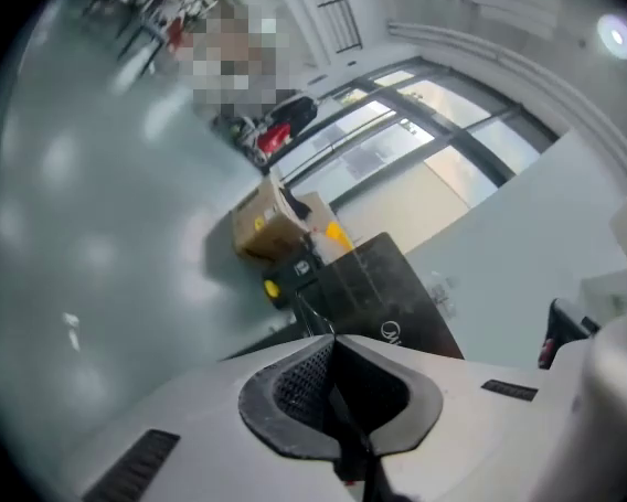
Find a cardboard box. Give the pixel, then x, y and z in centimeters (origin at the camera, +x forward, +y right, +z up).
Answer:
(263, 227), at (110.2, -33.6, 15.5)

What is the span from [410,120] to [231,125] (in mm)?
3118

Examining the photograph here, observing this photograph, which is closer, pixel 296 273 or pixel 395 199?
pixel 296 273

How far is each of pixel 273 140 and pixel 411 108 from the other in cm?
220.0

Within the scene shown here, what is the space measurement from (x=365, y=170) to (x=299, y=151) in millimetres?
1327

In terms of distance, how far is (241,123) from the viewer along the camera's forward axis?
258.2 cm

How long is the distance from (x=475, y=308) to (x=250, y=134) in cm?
353.0

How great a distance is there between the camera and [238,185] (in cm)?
180.4

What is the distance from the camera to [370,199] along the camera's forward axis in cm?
184.2

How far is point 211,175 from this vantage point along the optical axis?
1439mm

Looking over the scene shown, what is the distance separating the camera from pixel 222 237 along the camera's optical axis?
1.178 metres

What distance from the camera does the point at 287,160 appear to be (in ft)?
8.843

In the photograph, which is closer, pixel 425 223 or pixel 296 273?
pixel 296 273

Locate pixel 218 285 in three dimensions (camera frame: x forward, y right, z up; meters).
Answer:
(0.938, -0.575, -0.203)

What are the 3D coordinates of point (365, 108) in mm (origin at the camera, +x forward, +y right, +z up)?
(2300, 856, 2491)

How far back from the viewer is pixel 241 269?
1165mm

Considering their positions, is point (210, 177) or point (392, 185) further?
point (392, 185)

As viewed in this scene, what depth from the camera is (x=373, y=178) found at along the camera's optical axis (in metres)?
1.825
